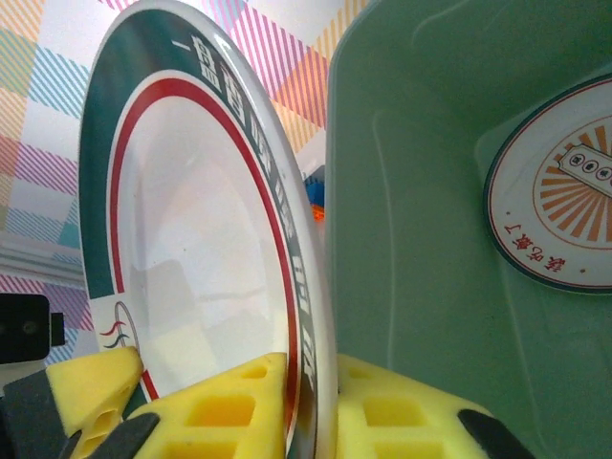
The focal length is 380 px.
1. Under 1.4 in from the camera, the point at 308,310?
no
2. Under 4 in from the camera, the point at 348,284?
no
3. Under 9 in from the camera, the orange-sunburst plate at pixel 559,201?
no
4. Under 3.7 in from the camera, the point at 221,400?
yes
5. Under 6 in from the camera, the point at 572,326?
no
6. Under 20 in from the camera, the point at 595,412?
yes
